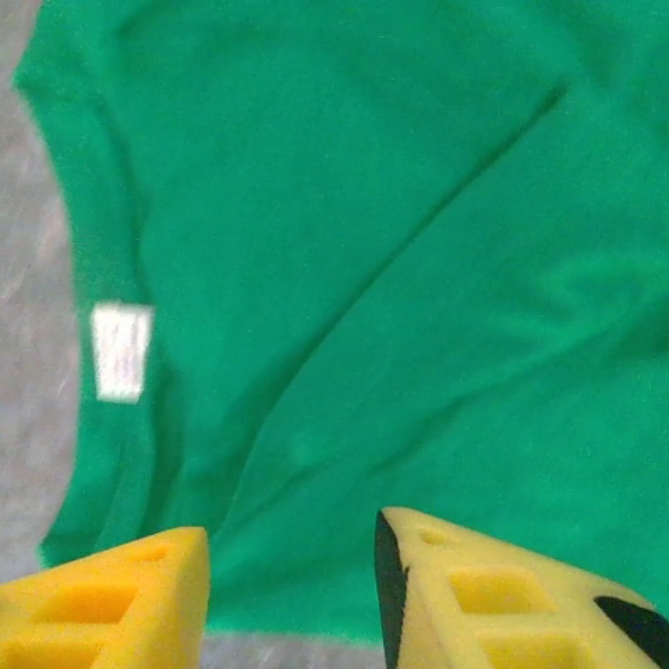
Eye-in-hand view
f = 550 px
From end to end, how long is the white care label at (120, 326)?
3.4 centimeters
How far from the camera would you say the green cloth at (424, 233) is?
16.6 centimeters
